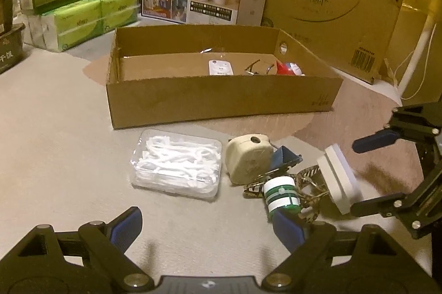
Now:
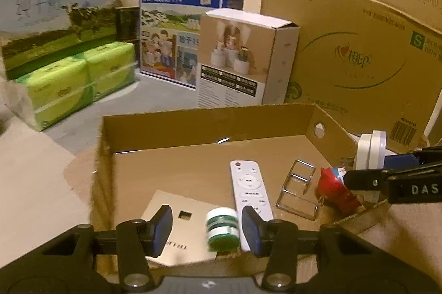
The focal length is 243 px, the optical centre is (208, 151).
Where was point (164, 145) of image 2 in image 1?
[160, 51]
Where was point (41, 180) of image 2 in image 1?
[64, 76]
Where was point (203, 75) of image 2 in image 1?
[191, 9]
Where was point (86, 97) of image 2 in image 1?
[98, 29]
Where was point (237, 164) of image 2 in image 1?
[214, 61]
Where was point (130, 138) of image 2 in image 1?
[135, 45]
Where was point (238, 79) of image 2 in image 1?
[217, 9]
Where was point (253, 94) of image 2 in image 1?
[228, 19]
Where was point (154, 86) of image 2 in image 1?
[153, 23]
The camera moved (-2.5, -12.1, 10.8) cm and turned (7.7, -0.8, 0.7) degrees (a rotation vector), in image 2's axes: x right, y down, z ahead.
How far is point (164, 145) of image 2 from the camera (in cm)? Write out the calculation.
In image 1: (160, 51)
Lens distortion: too large to triangulate
Depth ≈ 34.7 cm
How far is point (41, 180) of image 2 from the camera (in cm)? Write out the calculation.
In image 1: (64, 76)
Lens distortion: too large to triangulate
Depth ≈ 27.7 cm
